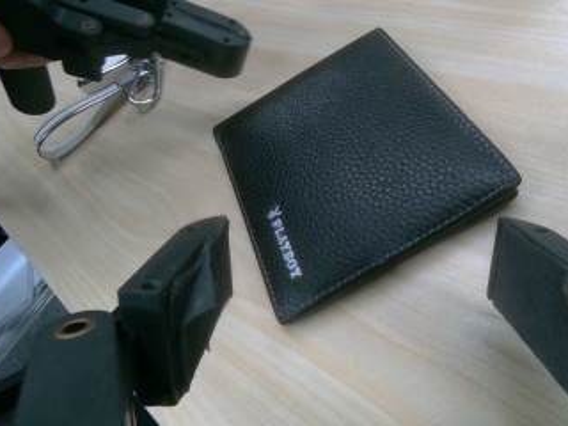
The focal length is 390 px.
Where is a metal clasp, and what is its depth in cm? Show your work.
Pixel: (130, 75)
Edges: (34, 137), (161, 66)
Apparent size = √((161 - 34)² + (137 - 66)²) = 145 px
Real size ≈ 11.0 cm
Depth = focal length × real size / apparent size = 390 × 11.0 / 145 = 29.6 cm
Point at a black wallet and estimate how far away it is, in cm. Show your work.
Pixel: (364, 165)
Edges: (247, 223), (456, 106)
Apparent size = √((456 - 247)² + (223 - 106)²) = 240 px
Real size ≈ 10.2 cm
Depth = focal length × real size / apparent size = 390 × 10.2 / 240 = 16.6 cm
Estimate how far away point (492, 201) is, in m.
0.14
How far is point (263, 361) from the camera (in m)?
0.14
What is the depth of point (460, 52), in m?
0.18
